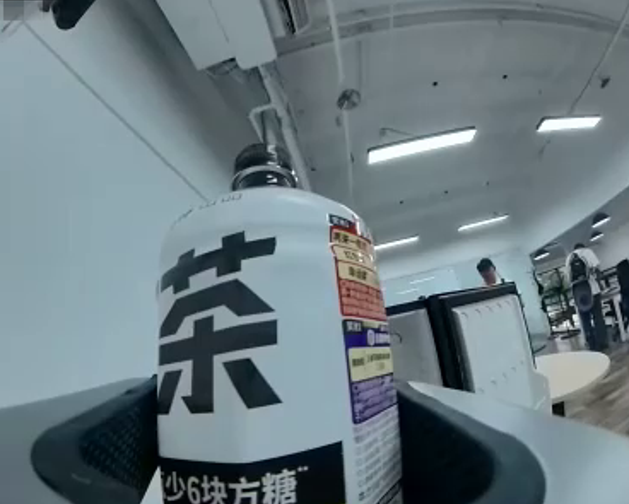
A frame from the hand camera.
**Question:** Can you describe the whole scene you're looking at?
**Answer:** A white bottle with a large black Chinese character stands close to the camera, between two dark gripper pads. Behind it is a bright indoor space with lit ceiling lights and exposed pipes. People and a pale round tabletop can be seen off to the right.

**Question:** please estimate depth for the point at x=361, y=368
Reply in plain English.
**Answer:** About 7.4 centimetres from the camera.

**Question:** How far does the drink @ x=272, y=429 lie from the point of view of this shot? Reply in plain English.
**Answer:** The depth is 5.9 centimetres.

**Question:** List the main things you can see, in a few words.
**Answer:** Labelled bottle, gripper pads, ceiling lights, pipes, round table, people

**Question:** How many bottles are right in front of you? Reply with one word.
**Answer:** One

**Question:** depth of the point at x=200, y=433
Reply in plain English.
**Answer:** It's about 6.0 centimetres away.

